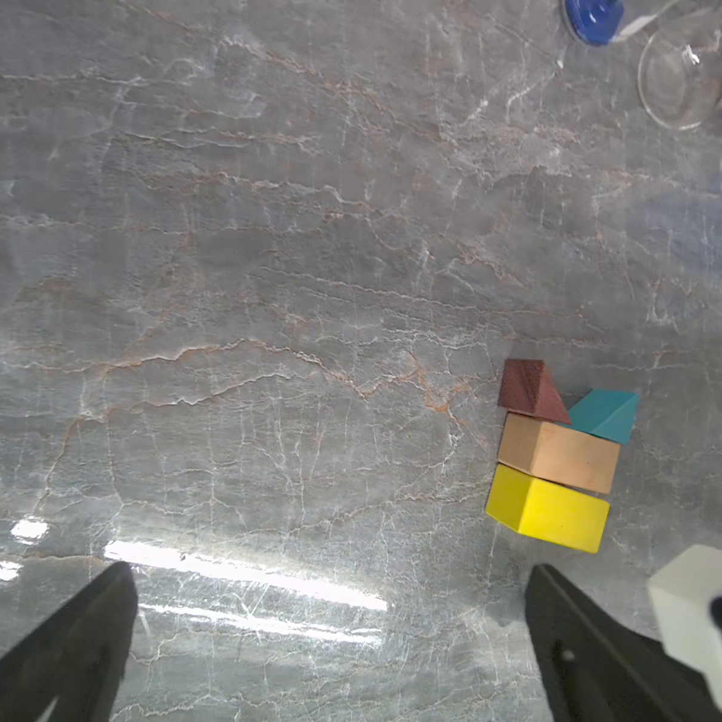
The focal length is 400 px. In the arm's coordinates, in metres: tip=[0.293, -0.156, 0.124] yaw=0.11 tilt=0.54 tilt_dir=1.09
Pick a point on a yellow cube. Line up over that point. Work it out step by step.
Yellow cube: at (538, 507)
Going straight down, the gripper lands at: (252, 458)
Error right in the image ~ 0.149 m
Error up in the image ~ -0.029 m
Image right, in the arm's axes = (cos(yaw), sin(yaw)) = (cos(0.11), sin(0.11)) = (0.994, 0.110)
Image up, in the arm's axes = (-sin(yaw), cos(yaw)) = (-0.110, 0.994)
Move = error right * image right + error up * image up = 0.149 * (0.994, 0.110) + (-0.029) * (-0.110, 0.994) = (0.151, -0.012) m
New position = tip + move = (0.293, -0.156) + (0.151, -0.012) = (0.444, -0.168) m
Distance to move = sqrt(0.151**2 + (-0.012)**2) = 0.151 m
Lined up before moving (within 0.02 m)? 0.151 >= 0.02, so no
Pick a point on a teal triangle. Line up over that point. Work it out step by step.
Teal triangle: at (601, 414)
Going straight down, the gripper lands at: (252, 458)
Error right in the image ~ 0.203 m
Error up in the image ~ 0.016 m
Image right, in the arm's axes = (cos(yaw), sin(yaw)) = (cos(0.11), sin(0.11)) = (0.994, 0.110)
Image up, in the arm's axes = (-sin(yaw), cos(yaw)) = (-0.110, 0.994)
Move = error right * image right + error up * image up = 0.203 * (0.994, 0.110) + 0.016 * (-0.110, 0.994) = (0.200, 0.038) m
New position = tip + move = (0.293, -0.156) + (0.200, 0.038) = (0.493, -0.118) m
Distance to move = sqrt(0.200**2 + 0.038**2) = 0.204 m
Lined up before moving (within 0.02 m)? 0.204 >= 0.02, so no
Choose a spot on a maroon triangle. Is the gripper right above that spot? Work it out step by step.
Maroon triangle: at (529, 394)
Going straight down, the gripper lands at: (252, 458)
Error right in the image ~ 0.148 m
Error up in the image ~ 0.029 m
Image right, in the arm's axes = (cos(yaw), sin(yaw)) = (cos(0.11), sin(0.11)) = (0.994, 0.110)
Image up, in the arm's axes = (-sin(yaw), cos(yaw)) = (-0.110, 0.994)
Move = error right * image right + error up * image up = 0.148 * (0.994, 0.110) + 0.029 * (-0.110, 0.994) = (0.144, 0.045) m
New position = tip + move = (0.293, -0.156) + (0.144, 0.045) = (0.437, -0.111) m
Distance to move = sqrt(0.144**2 + 0.045**2) = 0.151 m
Lined up (within 0.02 m)? 0.151 >= 0.02, so no
